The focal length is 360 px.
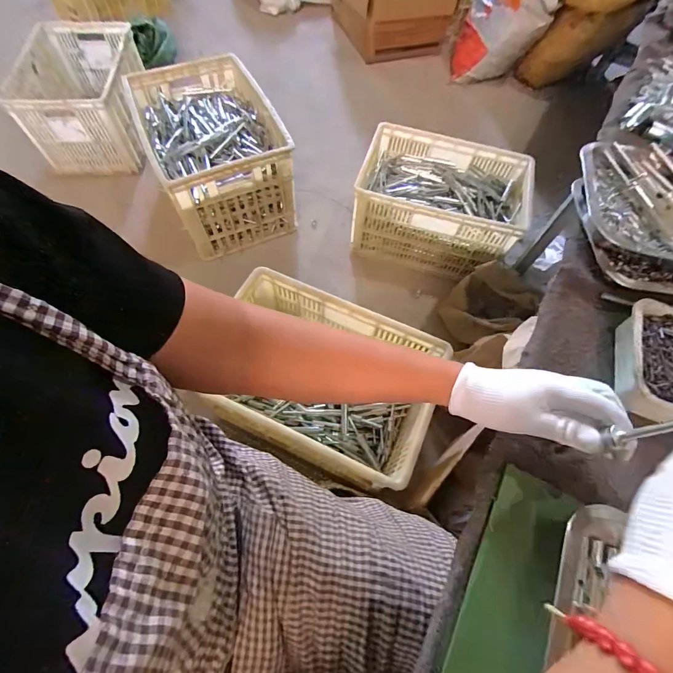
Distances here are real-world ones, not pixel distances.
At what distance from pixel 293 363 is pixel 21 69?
4.545ft

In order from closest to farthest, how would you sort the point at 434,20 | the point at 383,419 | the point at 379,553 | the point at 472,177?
the point at 379,553 < the point at 383,419 < the point at 472,177 < the point at 434,20

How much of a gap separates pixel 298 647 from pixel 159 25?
2.059 metres

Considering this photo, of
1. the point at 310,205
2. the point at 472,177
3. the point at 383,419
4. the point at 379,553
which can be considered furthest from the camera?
the point at 310,205

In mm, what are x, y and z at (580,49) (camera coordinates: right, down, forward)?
(977, -1149, 1424)

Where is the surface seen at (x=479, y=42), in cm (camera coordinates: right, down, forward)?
(60.7, -124.6, 150.8)

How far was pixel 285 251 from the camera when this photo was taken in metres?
1.188

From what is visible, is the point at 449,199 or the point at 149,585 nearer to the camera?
the point at 149,585

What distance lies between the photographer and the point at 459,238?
3.302 feet

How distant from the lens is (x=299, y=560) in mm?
389

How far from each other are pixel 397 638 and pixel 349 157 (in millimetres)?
1458

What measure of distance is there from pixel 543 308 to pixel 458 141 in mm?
822

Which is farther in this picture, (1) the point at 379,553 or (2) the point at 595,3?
(2) the point at 595,3

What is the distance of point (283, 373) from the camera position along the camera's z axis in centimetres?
34.4

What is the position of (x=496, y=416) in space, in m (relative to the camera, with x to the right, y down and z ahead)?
(0.143, 0.072, 0.318)

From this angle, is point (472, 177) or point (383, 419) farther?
point (472, 177)

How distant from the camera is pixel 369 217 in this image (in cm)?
100.5

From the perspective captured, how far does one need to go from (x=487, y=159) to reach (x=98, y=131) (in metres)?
1.183

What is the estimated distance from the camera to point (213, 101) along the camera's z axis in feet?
3.533

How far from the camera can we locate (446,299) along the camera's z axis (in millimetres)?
1050

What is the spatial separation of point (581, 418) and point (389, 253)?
868mm

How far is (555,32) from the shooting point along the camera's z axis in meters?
1.409

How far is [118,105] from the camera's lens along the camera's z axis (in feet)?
3.541
